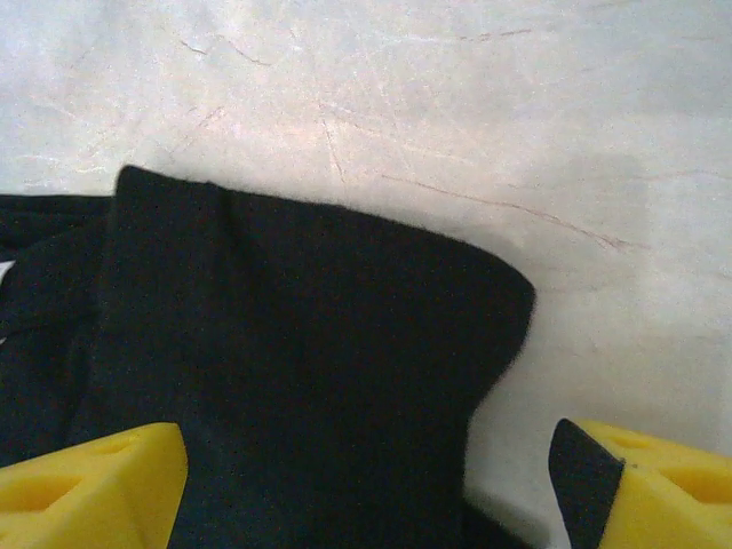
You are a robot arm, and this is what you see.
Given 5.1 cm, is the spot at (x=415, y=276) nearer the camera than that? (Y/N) N.
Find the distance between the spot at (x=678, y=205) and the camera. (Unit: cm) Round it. Around 9 cm.
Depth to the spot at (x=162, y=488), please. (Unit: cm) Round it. I'd say 9 cm.
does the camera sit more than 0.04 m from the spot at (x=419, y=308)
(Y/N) Y.
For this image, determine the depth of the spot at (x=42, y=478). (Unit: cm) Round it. 7 cm or so.
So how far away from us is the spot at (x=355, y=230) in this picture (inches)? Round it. It's 4 in away.
